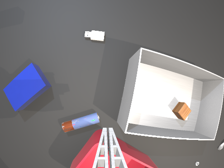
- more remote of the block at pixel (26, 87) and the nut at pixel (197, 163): nut
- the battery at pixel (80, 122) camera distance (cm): 20.9
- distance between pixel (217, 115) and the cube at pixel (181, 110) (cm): 7.9
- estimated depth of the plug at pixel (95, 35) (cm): 23.0
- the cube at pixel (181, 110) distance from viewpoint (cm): 22.2
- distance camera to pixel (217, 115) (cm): 19.5
